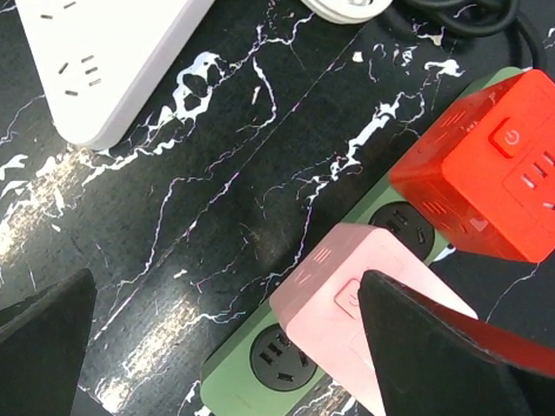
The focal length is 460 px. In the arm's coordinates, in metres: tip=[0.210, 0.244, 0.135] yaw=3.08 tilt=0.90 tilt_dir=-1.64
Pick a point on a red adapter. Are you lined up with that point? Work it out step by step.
Red adapter: pixel (502, 174)
Going straight down, the gripper lands at: (227, 259)
Error right in the image ≈ 0.111 m
Error up in the image ≈ 0.038 m
Image right, in the arm's axes = (cos(yaw), sin(yaw)) = (cos(3.08), sin(3.08)) = (-0.998, 0.062)
Image up, in the arm's axes = (-sin(yaw), cos(yaw)) = (-0.062, -0.998)
Move = error right × image right + error up × image up = 0.111 × (-0.998, 0.062) + 0.038 × (-0.062, -0.998) = (-0.113, -0.031) m
Target = tip + move = (0.210, 0.244) + (-0.113, -0.031) = (0.097, 0.213) m
Length of the move = √((-0.113)² + (-0.031)²) = 0.117 m
Lined up (within 0.02 m)? 0.117 ≥ 0.02, so no
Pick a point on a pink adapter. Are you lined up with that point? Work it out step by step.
Pink adapter: pixel (314, 303)
Going straight down, the gripper lands at: (227, 259)
Error right in the image ≈ 0.034 m
Error up in the image ≈ -0.014 m
Image right, in the arm's axes = (cos(yaw), sin(yaw)) = (cos(3.08), sin(3.08)) = (-0.998, 0.062)
Image up, in the arm's axes = (-sin(yaw), cos(yaw)) = (-0.062, -0.998)
Move = error right × image right + error up × image up = 0.034 × (-0.998, 0.062) + (-0.014) × (-0.062, -0.998) = (-0.033, 0.016) m
Target = tip + move = (0.210, 0.244) + (-0.033, 0.016) = (0.177, 0.260) m
Length of the move = √((-0.033)² + 0.016²) = 0.037 m
Lined up (within 0.02 m)? 0.037 ≥ 0.02, so no
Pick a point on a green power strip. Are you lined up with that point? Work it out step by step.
Green power strip: pixel (233, 394)
Going straight down, the gripper lands at: (227, 259)
Error right in the image ≈ 0.002 m
Error up in the image ≈ -0.070 m
Image right, in the arm's axes = (cos(yaw), sin(yaw)) = (cos(3.08), sin(3.08)) = (-0.998, 0.062)
Image up, in the arm's axes = (-sin(yaw), cos(yaw)) = (-0.062, -0.998)
Move = error right × image right + error up × image up = 0.002 × (-0.998, 0.062) + (-0.070) × (-0.062, -0.998) = (0.002, 0.070) m
Target = tip + move = (0.210, 0.244) + (0.002, 0.070) = (0.212, 0.314) m
Length of the move = √(0.002² + 0.070²) = 0.070 m
Lined up (within 0.02 m)? 0.070 ≥ 0.02, so no
